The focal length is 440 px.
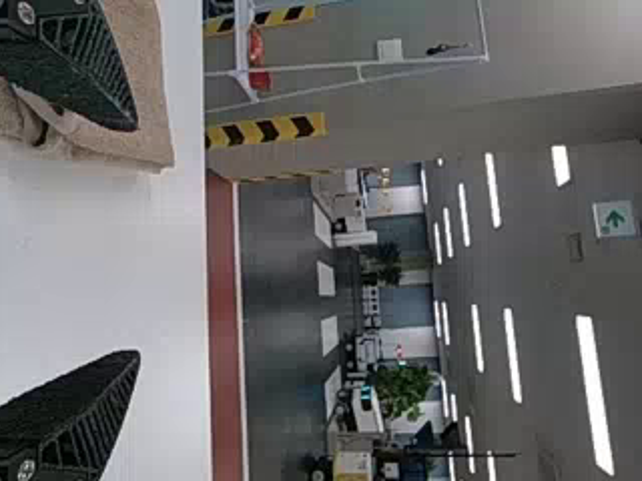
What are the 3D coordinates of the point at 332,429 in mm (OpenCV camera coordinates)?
(159, 2797, 6420)

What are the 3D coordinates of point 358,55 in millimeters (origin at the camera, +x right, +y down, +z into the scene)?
(190, -957, 2239)

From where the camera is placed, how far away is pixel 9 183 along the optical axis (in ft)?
0.95

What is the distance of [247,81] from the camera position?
2018 millimetres

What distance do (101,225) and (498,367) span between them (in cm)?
742.2

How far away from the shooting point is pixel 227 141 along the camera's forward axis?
233.8 centimetres

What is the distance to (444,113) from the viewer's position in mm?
2173

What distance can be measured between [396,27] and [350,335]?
8.03m

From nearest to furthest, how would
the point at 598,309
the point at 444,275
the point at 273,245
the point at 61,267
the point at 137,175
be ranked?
the point at 61,267
the point at 137,175
the point at 598,309
the point at 273,245
the point at 444,275

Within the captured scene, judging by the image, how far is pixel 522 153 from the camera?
4965mm

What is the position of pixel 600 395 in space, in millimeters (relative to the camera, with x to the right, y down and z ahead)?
(2246, 1250, 3523)

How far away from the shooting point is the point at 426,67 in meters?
2.17

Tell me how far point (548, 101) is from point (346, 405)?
20.750ft

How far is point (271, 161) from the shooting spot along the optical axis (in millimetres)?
2694

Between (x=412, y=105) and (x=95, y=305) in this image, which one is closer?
(x=95, y=305)

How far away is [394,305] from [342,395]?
112.44 inches

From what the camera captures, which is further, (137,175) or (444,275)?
(444,275)

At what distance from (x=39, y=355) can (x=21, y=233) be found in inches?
3.44

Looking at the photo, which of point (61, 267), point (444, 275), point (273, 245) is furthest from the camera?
point (444, 275)

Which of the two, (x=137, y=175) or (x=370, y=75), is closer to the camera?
(x=137, y=175)

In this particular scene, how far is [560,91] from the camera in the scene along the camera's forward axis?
2047 mm

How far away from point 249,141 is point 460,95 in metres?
1.09

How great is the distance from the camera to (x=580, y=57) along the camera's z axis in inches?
80.83
